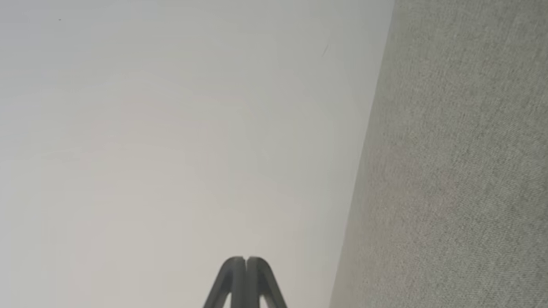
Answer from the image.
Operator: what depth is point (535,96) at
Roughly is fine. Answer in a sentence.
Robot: In camera coordinates, point (535,96) has a depth of 176 millimetres.
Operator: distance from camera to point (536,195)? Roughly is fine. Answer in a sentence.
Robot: From the viewpoint of this photo, point (536,195) is 170 millimetres away.
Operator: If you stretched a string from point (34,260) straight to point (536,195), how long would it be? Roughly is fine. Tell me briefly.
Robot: Straight-line distance, point (34,260) to point (536,195): 600 millimetres.
